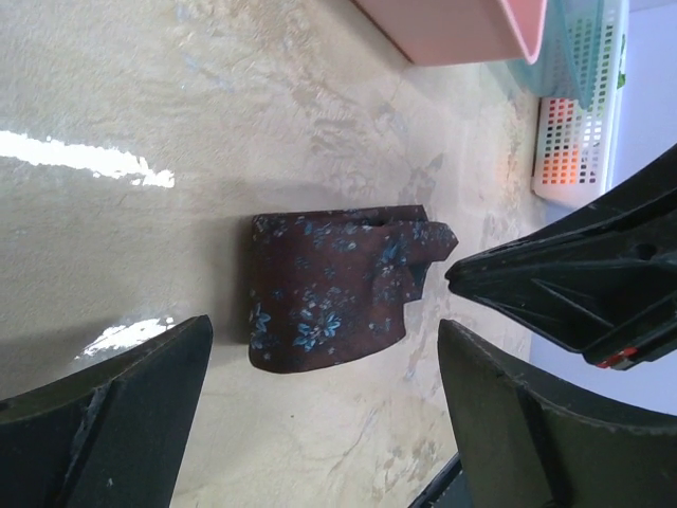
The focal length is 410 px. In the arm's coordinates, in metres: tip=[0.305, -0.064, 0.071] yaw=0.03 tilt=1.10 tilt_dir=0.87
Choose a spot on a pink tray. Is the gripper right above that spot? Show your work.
Pink tray: at (438, 32)
Spot straight below the gripper: (253, 309)
Offset right in the picture ≈ 0.139 m
Offset up in the picture ≈ 0.151 m
Picture right, in the arm's axes = (cos(yaw), sin(yaw)) = (cos(0.03), sin(0.03)) = (1.000, 0.030)
Picture up, in the arm's axes = (-sin(yaw), cos(yaw)) = (-0.030, 1.000)
Move = offset right × picture right + offset up × picture up = 0.139 × (1.000, 0.030) + 0.151 × (-0.030, 1.000) = (0.134, 0.155) m
New position = tip + move = (0.305, -0.064) + (0.134, 0.155) = (0.439, 0.091) m
Distance to move = √(0.134² + 0.155²) = 0.205 m
Lined up (within 0.02 m)? 0.205 ≥ 0.02, so no
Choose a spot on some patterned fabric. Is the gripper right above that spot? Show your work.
Patterned fabric: at (334, 277)
Spot straight below the gripper: (253, 309)
Offset right in the picture ≈ 0.024 m
Offset up in the picture ≈ 0.012 m
Picture right, in the arm's axes = (cos(yaw), sin(yaw)) = (cos(0.03), sin(0.03)) = (1.000, 0.030)
Picture up, in the arm's axes = (-sin(yaw), cos(yaw)) = (-0.030, 1.000)
Move = offset right × picture right + offset up × picture up = 0.024 × (1.000, 0.030) + 0.012 × (-0.030, 1.000) = (0.024, 0.013) m
New position = tip + move = (0.305, -0.064) + (0.024, 0.013) = (0.329, -0.051) m
Distance to move = √(0.024² + 0.013²) = 0.027 m
Lined up (within 0.02 m)? 0.027 ≥ 0.02, so no
